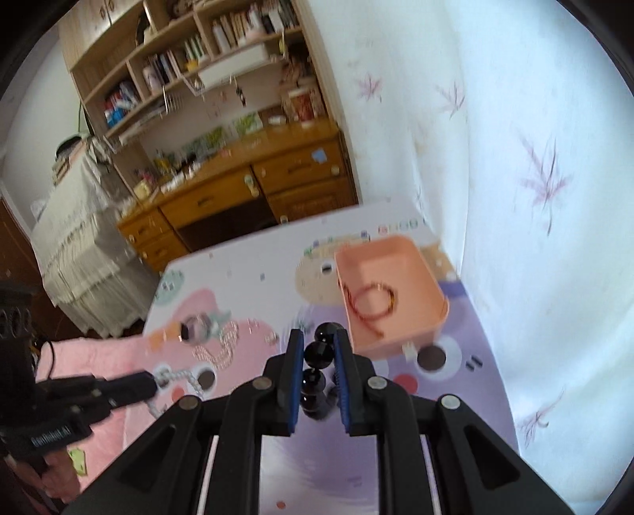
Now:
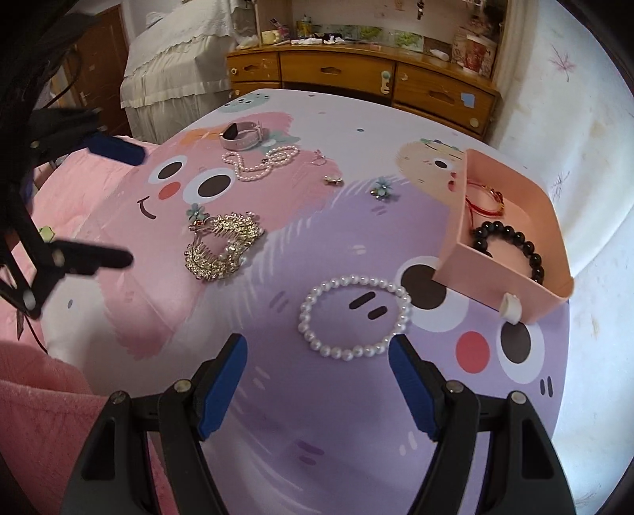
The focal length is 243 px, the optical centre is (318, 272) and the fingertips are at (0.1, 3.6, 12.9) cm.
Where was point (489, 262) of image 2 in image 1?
[384, 341]
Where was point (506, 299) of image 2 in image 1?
[403, 350]
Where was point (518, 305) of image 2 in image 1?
[412, 348]
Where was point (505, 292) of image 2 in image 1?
[402, 345]
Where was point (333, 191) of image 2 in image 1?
[276, 348]
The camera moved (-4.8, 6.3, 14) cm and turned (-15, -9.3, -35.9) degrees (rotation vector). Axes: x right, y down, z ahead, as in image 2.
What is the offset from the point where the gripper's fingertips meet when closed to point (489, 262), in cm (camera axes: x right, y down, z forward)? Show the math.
Match in image 1: (384, 341)
Lens distortion: too large to triangulate
Depth by eye ≈ 13.5 cm
Right of the camera ≈ 11.6 cm
Down from the camera ≈ -0.7 cm
Offset = (right, down, depth) − fingertips = (11.6, -0.7, 13.5) − (0.1, 3.6, 12.9) = (11.5, -4.3, 0.6) cm
If I closed now, would that point be between the fingertips? no
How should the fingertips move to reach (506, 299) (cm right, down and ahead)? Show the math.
Match in image 1: (403, 350)
Lens distortion: too large to triangulate
Depth by eye ≈ 14.1 cm
Right of the camera ≈ 14.0 cm
Down from the camera ≈ 2.0 cm
Offset = (right, down, depth) − fingertips = (14.0, 2.0, 14.1) − (0.1, 3.6, 12.9) = (13.9, -1.6, 1.2) cm
If I closed now, would that point be between the fingertips? no
